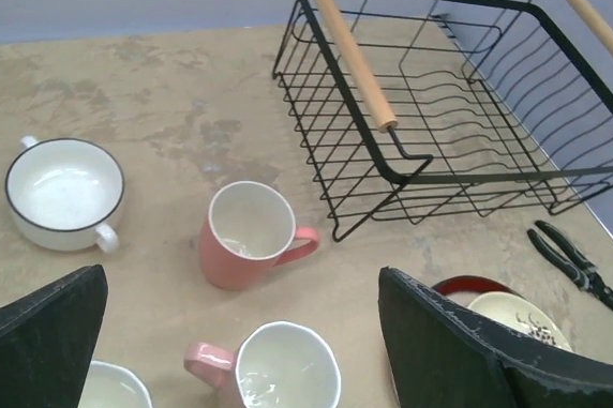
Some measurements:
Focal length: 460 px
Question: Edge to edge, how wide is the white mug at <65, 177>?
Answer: 10.5 centimetres

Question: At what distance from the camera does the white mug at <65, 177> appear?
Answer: 47.9 centimetres

